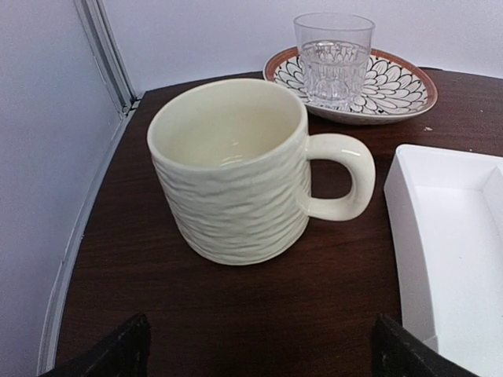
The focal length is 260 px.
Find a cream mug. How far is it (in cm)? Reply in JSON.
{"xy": [231, 145], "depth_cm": 19.4}
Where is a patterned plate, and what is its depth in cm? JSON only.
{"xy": [398, 92], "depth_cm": 28.3}
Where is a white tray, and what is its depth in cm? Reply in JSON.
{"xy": [442, 192], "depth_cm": 18.6}
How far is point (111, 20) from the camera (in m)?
0.30
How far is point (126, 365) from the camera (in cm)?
7.4
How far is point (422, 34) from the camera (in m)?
0.34
